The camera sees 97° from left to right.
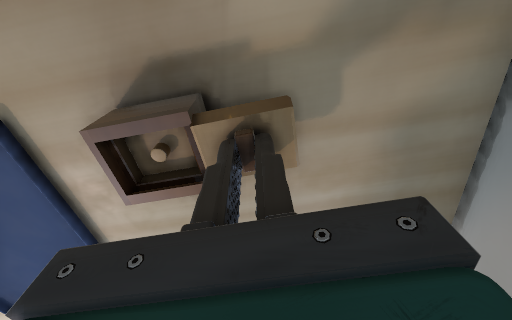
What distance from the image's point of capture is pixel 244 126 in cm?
14.7

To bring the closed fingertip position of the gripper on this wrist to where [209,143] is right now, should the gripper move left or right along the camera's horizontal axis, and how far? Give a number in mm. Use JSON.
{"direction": "left", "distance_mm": 26}

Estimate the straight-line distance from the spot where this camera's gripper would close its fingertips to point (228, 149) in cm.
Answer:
2.0

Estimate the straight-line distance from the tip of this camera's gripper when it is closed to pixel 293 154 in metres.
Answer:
0.032

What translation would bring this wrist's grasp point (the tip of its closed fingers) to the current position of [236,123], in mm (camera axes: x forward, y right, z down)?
(-7, -7, -16)

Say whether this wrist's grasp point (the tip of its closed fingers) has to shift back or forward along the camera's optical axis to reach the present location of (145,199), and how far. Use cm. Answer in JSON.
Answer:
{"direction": "forward", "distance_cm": 2.3}

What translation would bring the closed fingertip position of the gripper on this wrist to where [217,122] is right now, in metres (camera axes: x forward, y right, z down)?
(-0.008, -0.019, -0.017)

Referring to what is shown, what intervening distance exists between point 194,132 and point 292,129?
0.064m

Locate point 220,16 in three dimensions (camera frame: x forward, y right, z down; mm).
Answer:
(152, -24, -96)

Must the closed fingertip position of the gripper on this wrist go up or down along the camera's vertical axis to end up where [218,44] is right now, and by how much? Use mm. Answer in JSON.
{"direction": "up", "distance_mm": 74}

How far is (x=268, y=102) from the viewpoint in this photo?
146mm

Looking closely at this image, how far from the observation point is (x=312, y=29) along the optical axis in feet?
0.516

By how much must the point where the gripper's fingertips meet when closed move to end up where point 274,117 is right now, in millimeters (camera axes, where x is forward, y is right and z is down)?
(-8, 17, -20)

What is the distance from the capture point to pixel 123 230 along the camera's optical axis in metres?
0.254

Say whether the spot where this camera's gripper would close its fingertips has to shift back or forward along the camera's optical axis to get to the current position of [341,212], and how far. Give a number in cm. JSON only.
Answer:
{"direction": "back", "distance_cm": 8.9}

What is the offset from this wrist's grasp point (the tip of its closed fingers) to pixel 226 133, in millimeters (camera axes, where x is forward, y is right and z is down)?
(-4, -14, -10)

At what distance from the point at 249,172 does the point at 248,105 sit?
0.048m

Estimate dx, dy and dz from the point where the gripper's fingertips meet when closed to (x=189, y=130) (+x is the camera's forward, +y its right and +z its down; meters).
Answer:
(0.005, -0.041, -0.013)

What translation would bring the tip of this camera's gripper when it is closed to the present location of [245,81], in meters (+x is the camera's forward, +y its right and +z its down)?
(0.022, -0.003, -0.053)

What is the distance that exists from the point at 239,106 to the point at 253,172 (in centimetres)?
4.8
